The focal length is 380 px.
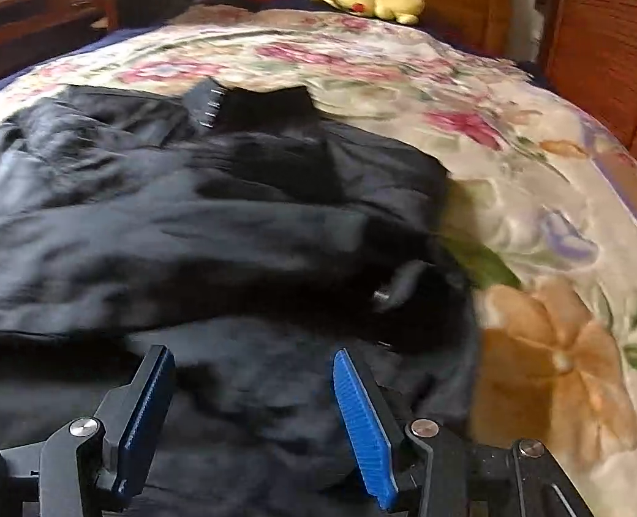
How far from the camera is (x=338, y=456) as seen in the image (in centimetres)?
11.7

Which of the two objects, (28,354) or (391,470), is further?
(28,354)

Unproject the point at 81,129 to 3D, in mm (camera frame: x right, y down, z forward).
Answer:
(-218, -124, 293)

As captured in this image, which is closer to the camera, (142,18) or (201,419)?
(201,419)

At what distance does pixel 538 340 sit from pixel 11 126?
0.50 m

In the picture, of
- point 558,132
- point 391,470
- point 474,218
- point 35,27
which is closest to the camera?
point 391,470

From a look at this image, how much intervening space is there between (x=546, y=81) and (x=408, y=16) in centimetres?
57.5

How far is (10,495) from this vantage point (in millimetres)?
46

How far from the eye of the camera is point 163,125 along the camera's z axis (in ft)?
1.15

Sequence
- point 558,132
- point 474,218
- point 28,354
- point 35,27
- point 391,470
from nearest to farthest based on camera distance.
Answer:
point 391,470 → point 28,354 → point 474,218 → point 558,132 → point 35,27

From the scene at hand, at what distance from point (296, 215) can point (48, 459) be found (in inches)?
5.36

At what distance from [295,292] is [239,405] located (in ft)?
0.17

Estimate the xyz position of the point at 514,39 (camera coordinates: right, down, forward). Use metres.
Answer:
(0.934, -0.978, 1.361)

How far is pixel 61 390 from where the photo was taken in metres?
0.12

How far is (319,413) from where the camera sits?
126mm

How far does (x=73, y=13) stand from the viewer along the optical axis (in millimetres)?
1170

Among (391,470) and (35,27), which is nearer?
(391,470)

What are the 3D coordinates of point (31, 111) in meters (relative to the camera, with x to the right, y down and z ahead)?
(-0.308, -0.167, 0.308)

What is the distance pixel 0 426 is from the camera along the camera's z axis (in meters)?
0.10

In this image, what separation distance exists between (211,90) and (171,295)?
0.31 m

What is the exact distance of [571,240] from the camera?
326mm

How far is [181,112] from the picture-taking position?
0.38 meters
